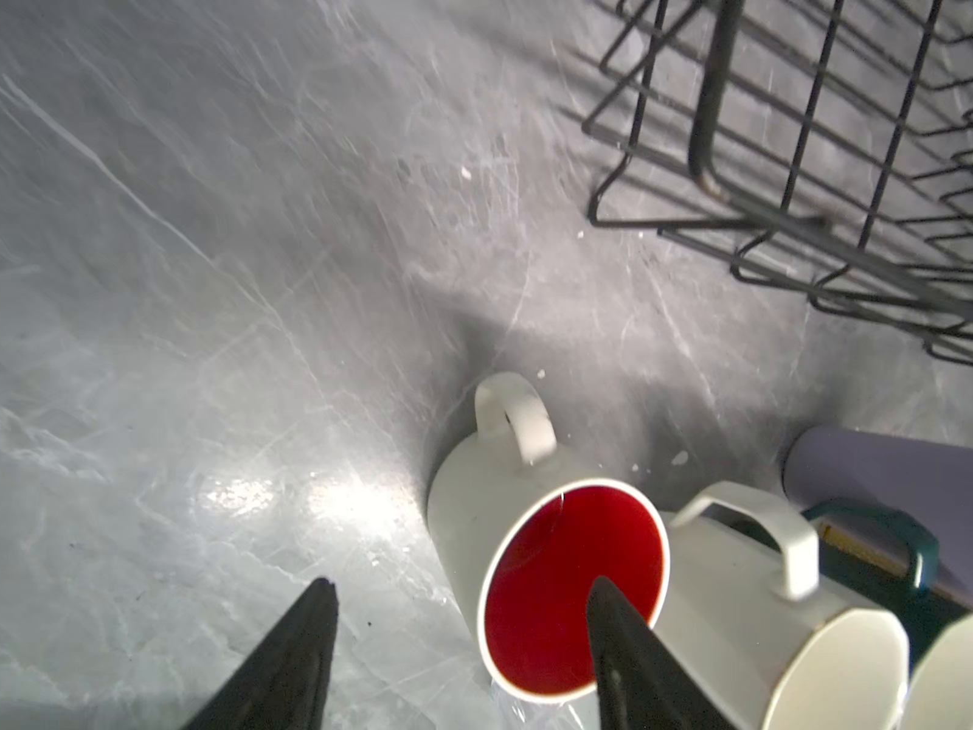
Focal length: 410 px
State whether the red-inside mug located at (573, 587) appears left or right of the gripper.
right
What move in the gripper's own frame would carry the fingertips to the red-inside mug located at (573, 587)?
right by 4.9 cm, down by 8.5 cm, forward by 6.5 cm
